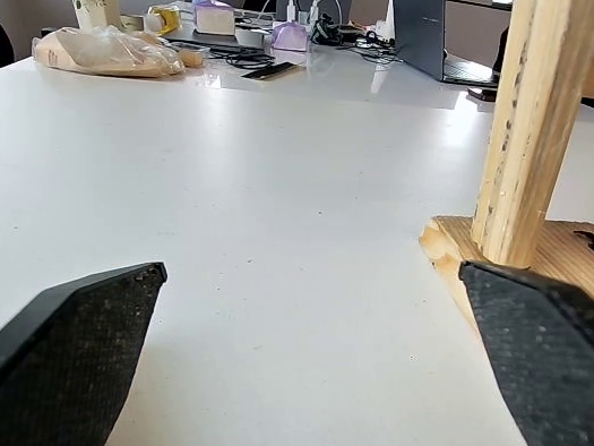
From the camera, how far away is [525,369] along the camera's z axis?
68mm

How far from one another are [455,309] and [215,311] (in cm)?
14.7

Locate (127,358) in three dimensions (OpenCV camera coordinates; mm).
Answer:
(-40, 32, 79)

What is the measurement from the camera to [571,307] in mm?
59

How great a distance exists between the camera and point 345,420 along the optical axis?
0.444ft

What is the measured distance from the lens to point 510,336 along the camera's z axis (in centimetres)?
7.3

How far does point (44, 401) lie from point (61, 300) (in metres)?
0.017

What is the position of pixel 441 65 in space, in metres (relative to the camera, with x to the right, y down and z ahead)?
(0.349, -0.378, 0.853)

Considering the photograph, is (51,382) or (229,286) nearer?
(51,382)

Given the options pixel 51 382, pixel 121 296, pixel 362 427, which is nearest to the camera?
pixel 51 382

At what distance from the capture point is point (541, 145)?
170mm

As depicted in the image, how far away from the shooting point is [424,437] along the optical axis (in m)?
0.133

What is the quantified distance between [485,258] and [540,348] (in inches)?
6.40

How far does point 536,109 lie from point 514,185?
3.9 cm

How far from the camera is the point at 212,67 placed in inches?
28.88

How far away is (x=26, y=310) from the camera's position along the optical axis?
0.063 m

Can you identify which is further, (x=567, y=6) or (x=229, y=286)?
(x=229, y=286)

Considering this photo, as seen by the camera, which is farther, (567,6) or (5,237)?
(5,237)

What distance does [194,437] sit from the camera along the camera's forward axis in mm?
125

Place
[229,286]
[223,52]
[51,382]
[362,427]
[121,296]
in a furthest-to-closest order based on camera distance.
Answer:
1. [223,52]
2. [229,286]
3. [362,427]
4. [121,296]
5. [51,382]

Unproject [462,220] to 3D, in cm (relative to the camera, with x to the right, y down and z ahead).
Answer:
(11.7, -0.2, 24.2)

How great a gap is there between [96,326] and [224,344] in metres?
0.102

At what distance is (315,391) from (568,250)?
0.685 ft
